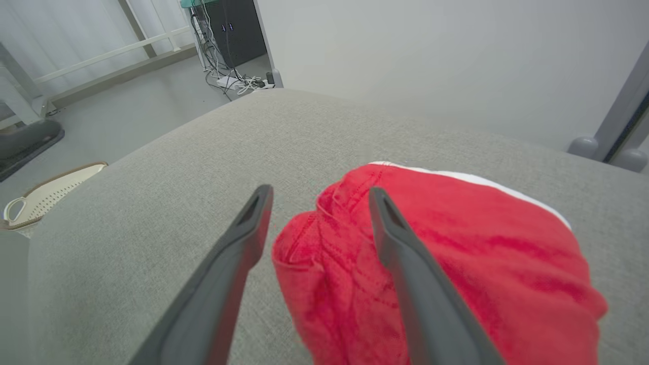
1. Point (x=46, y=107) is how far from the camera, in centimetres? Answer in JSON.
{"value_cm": 176.9}
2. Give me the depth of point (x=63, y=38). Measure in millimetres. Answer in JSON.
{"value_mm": 1656}
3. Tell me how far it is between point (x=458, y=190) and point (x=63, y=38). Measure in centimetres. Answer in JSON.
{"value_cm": 266.4}
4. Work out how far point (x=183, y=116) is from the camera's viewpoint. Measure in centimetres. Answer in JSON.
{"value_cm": 147.1}
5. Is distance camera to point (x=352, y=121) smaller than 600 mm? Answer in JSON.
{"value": true}
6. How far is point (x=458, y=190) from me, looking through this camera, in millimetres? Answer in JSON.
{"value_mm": 147}
